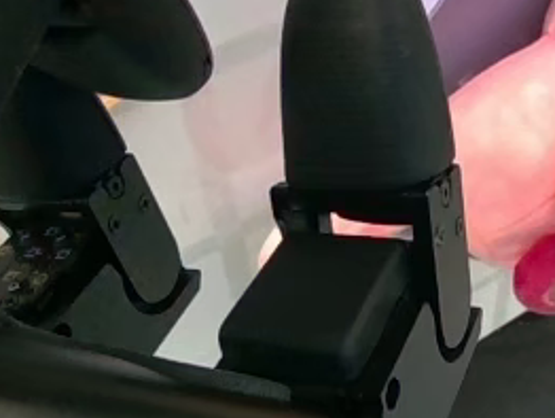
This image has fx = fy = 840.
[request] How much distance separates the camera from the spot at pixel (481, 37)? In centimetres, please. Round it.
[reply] It's 34 cm away.
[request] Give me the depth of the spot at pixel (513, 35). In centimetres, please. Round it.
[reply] 34 cm.
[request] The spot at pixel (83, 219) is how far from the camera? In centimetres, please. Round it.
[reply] I'd estimate 13 cm.
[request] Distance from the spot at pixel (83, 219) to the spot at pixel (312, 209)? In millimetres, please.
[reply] The distance is about 37 mm.
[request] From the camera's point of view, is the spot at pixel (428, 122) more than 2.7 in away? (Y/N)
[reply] Y
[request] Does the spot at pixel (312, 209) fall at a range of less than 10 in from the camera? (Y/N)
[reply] Y
